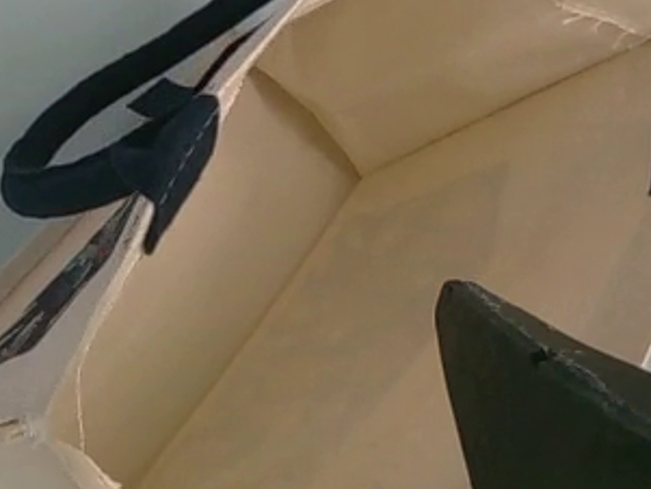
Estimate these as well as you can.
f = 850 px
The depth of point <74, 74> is 18.7 in.
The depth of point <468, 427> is 5.5 in.
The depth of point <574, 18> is 15.2 in.
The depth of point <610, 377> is 4.1 in.
